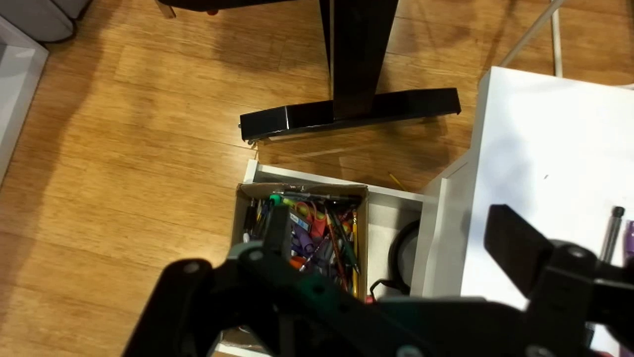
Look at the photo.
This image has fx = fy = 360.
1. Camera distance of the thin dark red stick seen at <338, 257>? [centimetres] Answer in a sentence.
The estimated depth of the thin dark red stick seen at <338, 257> from the camera is 56.7cm.
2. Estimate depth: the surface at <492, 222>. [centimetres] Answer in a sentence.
The estimated depth of the surface at <492, 222> from the camera is 15.4cm.
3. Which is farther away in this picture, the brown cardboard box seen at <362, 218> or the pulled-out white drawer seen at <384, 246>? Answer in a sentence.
As for the brown cardboard box seen at <362, 218> and the pulled-out white drawer seen at <384, 246>, the farther away is the pulled-out white drawer.
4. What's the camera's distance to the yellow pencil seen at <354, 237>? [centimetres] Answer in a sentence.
Measured from the camera, the yellow pencil seen at <354, 237> is 57.9cm away.
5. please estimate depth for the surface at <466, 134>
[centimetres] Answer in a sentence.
The distance from the camera to the surface at <466, 134> is 113.0cm.
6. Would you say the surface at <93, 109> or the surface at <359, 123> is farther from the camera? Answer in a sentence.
Looking at the surface at <93, 109> and the surface at <359, 123>, the one further back is the surface at <93, 109>.
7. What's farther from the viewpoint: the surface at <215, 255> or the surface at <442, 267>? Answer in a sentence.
Between the surface at <442, 267> and the surface at <215, 255>, the one that lies farther from the camera is the surface at <215, 255>.
